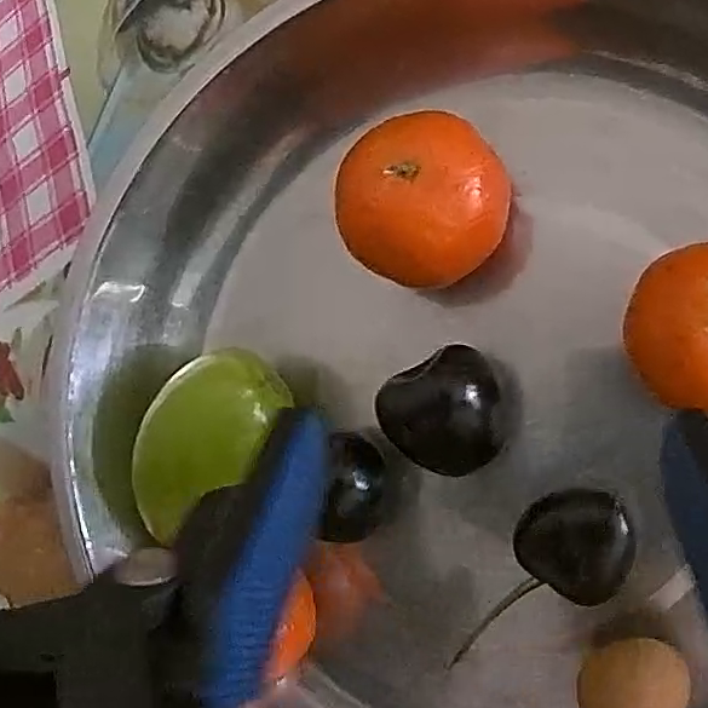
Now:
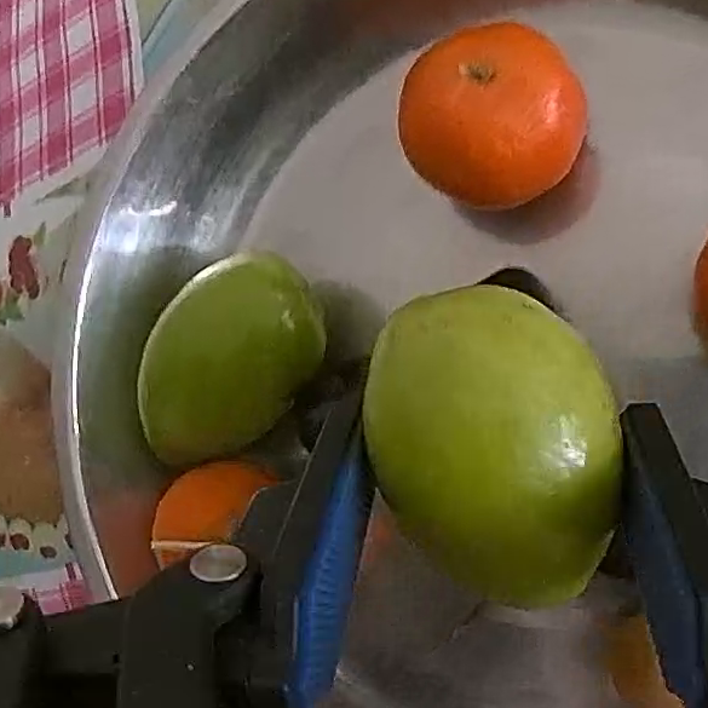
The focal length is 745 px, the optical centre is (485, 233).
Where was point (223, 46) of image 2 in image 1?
[165, 157]
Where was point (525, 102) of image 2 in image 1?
[449, 192]
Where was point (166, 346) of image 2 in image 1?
[152, 444]
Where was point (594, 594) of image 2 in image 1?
[572, 621]
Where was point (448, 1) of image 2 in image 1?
[370, 88]
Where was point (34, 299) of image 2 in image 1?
[20, 401]
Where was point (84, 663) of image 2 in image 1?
on the gripper
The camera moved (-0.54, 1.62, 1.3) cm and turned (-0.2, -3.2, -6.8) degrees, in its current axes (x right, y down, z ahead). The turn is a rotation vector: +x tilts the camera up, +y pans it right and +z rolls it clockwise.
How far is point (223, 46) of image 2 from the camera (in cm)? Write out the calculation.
Same point in image 1: (165, 157)
Lens distortion: too large to triangulate
Depth by eye ~ 16.7 cm
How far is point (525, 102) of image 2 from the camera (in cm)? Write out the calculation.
Same point in image 1: (449, 192)
Lens distortion: small
Corrected for the turn = (449, 192) rotated by (0.2, 3.2, 6.8) degrees = (496, 188)
Disparity in y = 188 - 102 = 86 px
Pixels from centre = 188 - 233 = -45 px
Depth = (focal length * move down - pixels from centre * move ahead) / disparity = (745 * 1.62 - (-45) * 1.3) / 86 = (1206.9 - (-58.5)) / 86 = 1265.4 / 86 = 14.7 cm
